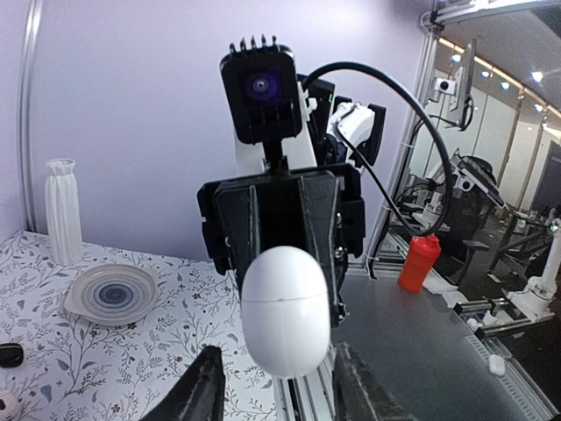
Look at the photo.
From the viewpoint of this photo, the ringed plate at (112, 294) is 52.7 cm away.
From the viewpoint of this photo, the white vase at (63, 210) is 53.0 cm away.
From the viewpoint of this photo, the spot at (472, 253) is 159.9 cm away.
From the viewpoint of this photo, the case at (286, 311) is 6.9 cm away.
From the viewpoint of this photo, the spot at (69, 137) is 62.3 cm away.
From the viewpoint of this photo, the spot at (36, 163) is 62.9 cm away.
